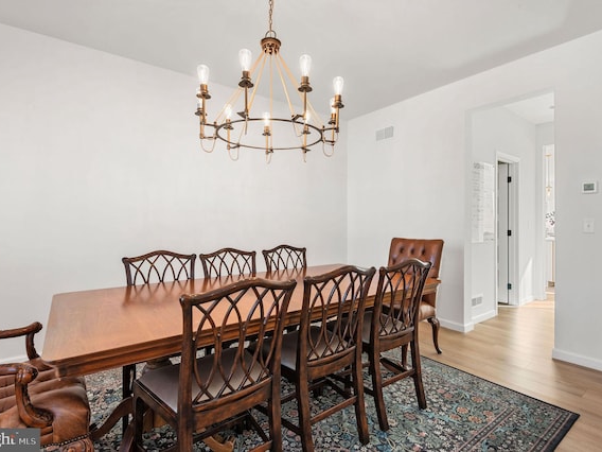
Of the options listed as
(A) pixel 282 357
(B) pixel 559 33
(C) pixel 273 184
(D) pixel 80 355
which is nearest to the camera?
(D) pixel 80 355

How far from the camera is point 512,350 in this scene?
10.1ft

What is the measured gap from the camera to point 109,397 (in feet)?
7.52

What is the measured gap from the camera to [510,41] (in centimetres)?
277

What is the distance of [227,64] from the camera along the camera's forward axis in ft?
10.7

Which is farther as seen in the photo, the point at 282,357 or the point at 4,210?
the point at 4,210

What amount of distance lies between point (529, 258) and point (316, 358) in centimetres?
456

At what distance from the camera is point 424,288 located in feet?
7.72

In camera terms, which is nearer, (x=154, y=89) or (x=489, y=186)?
(x=154, y=89)

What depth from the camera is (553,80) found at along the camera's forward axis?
114 inches

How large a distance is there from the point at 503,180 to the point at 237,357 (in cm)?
481

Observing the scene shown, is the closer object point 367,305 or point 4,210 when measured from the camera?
point 367,305

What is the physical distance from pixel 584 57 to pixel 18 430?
4185 mm

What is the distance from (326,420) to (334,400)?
0.23 metres

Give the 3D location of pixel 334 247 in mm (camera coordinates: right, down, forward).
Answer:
(479, 311, 4837)

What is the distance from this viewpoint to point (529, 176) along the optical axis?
16.1 ft

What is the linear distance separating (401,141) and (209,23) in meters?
2.57

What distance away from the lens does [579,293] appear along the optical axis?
277 centimetres

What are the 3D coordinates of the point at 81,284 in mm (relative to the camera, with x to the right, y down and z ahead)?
(-1920, 514, 2990)

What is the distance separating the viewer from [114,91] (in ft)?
10.3

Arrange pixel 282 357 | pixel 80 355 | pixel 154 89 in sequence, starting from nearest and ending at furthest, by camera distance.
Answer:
1. pixel 80 355
2. pixel 282 357
3. pixel 154 89

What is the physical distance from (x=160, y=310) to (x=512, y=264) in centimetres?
479

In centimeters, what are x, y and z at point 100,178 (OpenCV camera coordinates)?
(-180, -42, 307)
